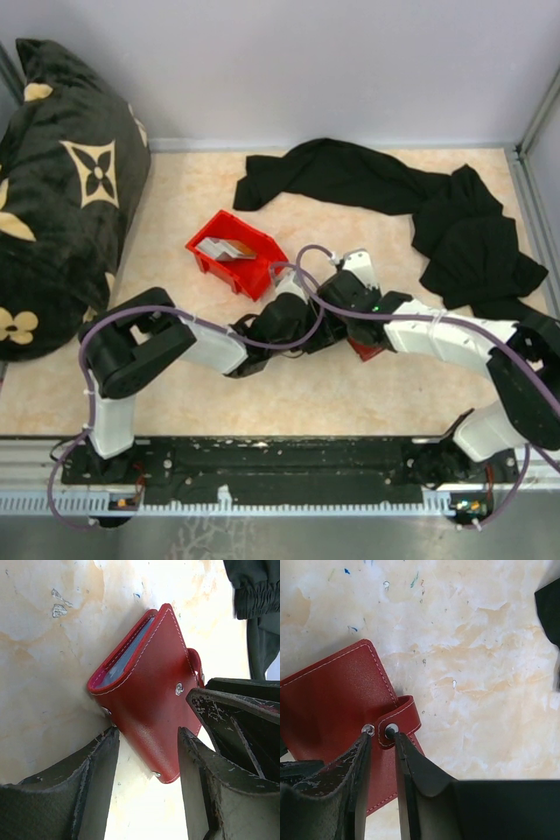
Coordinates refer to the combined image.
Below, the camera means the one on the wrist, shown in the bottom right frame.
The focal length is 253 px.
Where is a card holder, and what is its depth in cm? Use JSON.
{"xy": [330, 706], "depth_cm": 14.8}
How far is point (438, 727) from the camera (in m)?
0.196
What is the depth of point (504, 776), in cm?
22.7
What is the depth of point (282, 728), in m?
0.144
